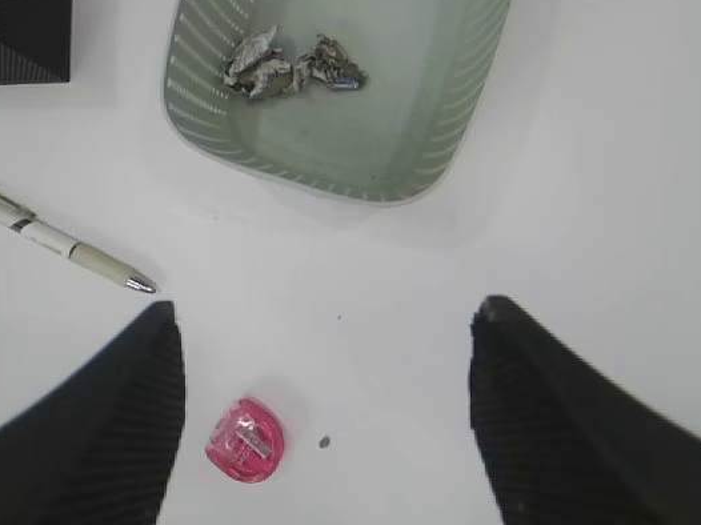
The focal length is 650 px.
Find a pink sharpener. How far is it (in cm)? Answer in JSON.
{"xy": [247, 444], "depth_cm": 36.6}
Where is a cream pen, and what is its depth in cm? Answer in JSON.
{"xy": [48, 239], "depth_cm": 39.5}
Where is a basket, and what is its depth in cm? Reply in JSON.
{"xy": [200, 59], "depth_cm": 36.0}
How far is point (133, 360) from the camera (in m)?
0.093
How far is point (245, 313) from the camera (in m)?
0.392
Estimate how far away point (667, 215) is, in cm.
38.4
